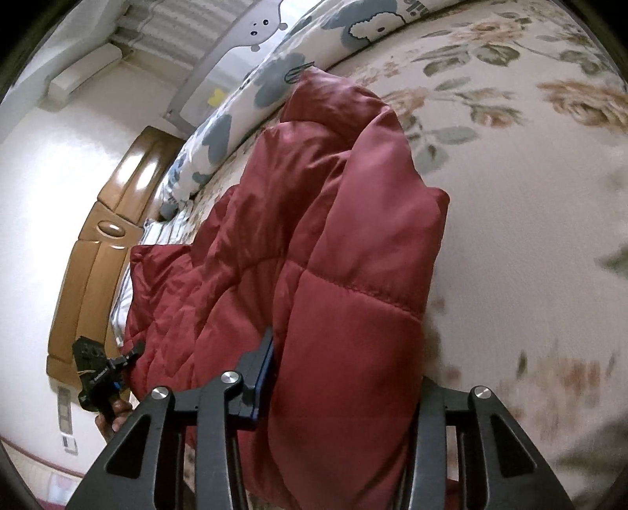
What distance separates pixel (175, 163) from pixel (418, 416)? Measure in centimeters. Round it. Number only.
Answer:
133
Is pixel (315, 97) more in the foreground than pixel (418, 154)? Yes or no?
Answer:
Yes
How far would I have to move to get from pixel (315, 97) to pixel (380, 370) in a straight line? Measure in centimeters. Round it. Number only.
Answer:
16
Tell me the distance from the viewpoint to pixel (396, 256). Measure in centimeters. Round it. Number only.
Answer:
8
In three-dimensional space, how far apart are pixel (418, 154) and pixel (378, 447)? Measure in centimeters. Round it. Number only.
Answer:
25
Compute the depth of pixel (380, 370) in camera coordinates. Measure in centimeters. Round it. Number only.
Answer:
7
